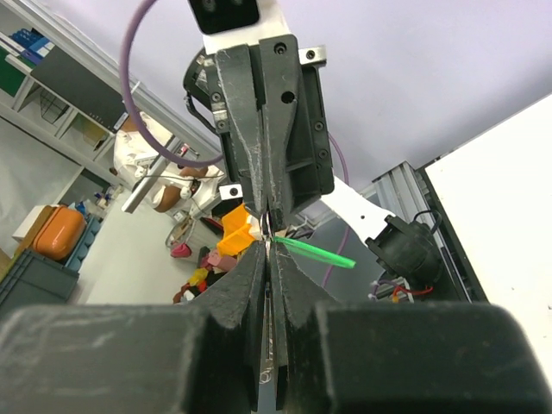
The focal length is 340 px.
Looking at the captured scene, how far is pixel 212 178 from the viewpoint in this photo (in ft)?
4.862

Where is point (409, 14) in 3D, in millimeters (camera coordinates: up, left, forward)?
(326, -230, 572)

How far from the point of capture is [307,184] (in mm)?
221

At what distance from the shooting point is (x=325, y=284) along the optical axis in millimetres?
755

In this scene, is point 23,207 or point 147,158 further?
point 23,207

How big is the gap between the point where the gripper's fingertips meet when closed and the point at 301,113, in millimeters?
100

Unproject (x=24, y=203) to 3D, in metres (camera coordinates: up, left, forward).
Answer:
(0.019, 1.710, 2.299)

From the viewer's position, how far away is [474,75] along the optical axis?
641mm

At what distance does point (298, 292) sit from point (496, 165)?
67.1 cm

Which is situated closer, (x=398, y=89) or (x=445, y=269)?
(x=445, y=269)

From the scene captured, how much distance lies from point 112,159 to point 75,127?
1.141ft

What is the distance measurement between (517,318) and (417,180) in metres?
0.353

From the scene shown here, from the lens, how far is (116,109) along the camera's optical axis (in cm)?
81.3

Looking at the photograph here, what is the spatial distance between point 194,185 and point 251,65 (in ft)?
4.267

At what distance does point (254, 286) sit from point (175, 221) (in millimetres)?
2944

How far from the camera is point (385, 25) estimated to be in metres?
0.585

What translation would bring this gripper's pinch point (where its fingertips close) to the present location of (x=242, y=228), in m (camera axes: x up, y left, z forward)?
(-0.049, 0.090, 0.854)

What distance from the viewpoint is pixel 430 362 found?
0.030 metres

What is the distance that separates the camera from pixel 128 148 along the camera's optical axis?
4.496 feet

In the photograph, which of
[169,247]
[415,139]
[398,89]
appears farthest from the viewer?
[169,247]

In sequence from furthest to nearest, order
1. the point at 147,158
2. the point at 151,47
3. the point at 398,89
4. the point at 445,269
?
the point at 147,158
the point at 398,89
the point at 151,47
the point at 445,269

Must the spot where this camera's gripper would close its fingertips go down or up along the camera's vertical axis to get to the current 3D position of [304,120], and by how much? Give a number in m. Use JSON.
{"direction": "up", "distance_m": 0.072}

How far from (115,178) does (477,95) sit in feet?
8.983

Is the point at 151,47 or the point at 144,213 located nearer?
the point at 151,47

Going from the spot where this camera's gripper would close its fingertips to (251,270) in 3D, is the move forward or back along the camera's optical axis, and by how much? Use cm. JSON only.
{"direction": "back", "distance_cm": 4.4}

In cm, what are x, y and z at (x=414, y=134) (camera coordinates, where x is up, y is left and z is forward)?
(15.4, -30.5, 73.6)

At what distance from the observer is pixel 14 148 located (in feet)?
7.930
